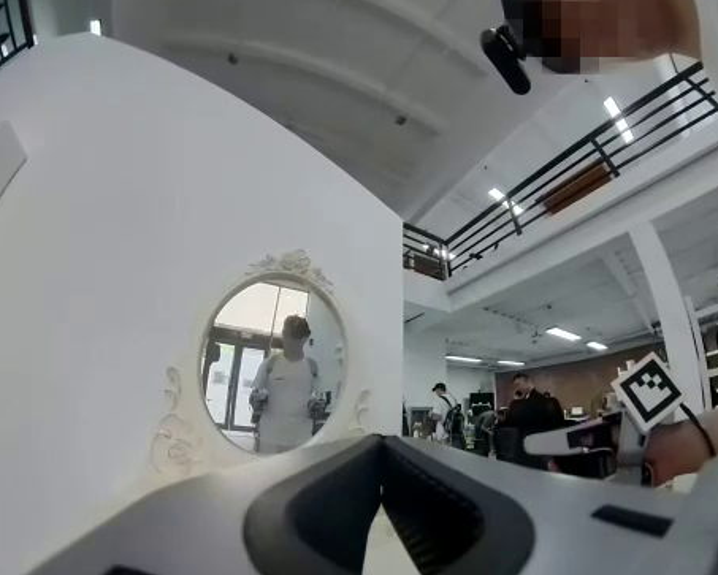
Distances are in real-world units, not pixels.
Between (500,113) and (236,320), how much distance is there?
4796 mm

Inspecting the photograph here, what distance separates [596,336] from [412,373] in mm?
4441

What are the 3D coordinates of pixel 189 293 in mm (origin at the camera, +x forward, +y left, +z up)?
(647, 508, -7)

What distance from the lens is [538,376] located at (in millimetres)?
4628

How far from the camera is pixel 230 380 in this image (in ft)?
2.084

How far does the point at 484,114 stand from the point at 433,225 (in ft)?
8.391

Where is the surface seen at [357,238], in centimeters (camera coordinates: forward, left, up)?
(103.7, 0.8, 21.3)

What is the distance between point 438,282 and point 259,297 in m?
3.001

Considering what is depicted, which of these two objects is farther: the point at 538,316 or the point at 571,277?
the point at 538,316

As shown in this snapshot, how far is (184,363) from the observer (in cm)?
56.6

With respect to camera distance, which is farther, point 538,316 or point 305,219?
point 538,316

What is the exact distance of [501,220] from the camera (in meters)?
3.199

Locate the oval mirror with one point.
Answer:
(273, 366)

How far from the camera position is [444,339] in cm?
471.0

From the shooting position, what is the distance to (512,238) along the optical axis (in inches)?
104.55

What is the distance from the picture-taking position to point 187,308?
0.630 meters

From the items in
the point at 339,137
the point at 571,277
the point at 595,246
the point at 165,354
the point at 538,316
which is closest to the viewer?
the point at 165,354

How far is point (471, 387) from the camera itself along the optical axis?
16.261 ft
